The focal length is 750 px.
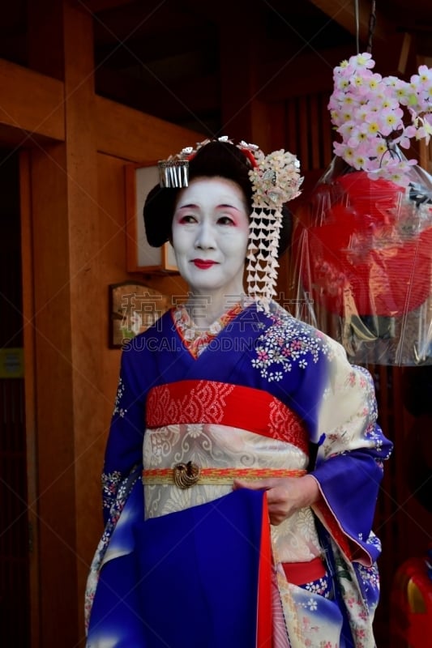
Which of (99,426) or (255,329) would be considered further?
(99,426)

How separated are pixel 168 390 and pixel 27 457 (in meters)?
1.63

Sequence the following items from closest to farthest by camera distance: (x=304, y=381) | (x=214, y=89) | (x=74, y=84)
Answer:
(x=304, y=381)
(x=74, y=84)
(x=214, y=89)

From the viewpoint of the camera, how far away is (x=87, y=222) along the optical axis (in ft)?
11.3

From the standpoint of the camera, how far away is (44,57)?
345 cm

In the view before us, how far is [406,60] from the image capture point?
3.73 metres

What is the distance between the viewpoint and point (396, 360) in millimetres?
2250

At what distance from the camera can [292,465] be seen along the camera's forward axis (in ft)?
6.75

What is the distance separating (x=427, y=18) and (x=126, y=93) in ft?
6.60

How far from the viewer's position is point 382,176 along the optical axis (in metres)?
2.17

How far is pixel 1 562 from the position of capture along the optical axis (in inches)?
177

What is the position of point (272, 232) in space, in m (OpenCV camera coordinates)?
(0.17, -0.27, 2.20)

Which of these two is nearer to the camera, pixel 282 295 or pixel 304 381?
pixel 304 381

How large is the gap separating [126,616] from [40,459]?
1521 mm

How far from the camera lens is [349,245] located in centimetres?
217

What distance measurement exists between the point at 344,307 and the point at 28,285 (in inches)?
70.6

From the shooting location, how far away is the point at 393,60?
3.66 meters

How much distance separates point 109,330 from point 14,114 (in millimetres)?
1075

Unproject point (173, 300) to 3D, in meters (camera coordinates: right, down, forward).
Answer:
(-0.23, -0.12, 4.04)

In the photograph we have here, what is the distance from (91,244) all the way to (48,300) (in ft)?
1.08

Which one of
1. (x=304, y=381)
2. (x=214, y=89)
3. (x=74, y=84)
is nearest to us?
(x=304, y=381)

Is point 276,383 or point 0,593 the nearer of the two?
point 276,383

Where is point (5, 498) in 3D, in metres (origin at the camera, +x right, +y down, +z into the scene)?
(-1.30, 1.08, 4.63)
